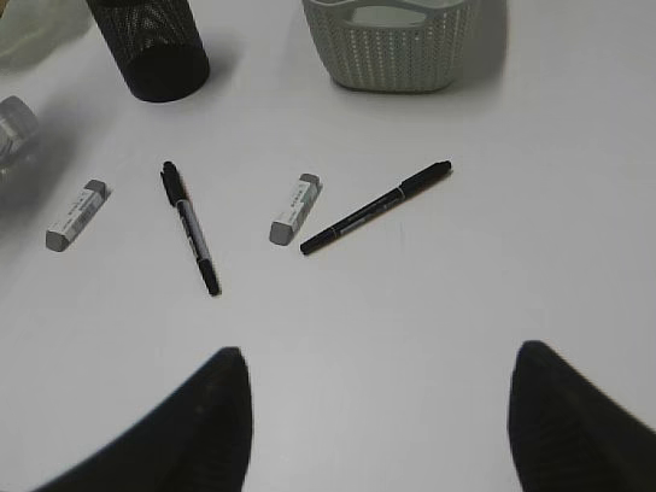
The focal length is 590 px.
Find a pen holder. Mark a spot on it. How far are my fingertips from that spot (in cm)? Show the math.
Where the fingertips would meet: pixel (382, 392), depth ~ 12.1 cm
Pen holder: pixel (147, 42), depth ~ 50.2 cm
Forward = object depth - fingertip depth = 50.2 - 12.1 = 38.1 cm
Right of the fingertips ~ -20.1 cm
Down from the fingertips ~ -21.4 cm
Distance = sqrt(forward**2 + right**2 + down**2) = sqrt(38.1**2 + (-20.1)**2 + (-21.4)**2) = 48.1 cm
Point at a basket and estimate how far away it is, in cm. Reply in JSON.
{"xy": [393, 42], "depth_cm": 47.1}
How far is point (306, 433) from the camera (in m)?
0.35
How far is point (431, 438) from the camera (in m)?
0.35
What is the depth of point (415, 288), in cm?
40.8
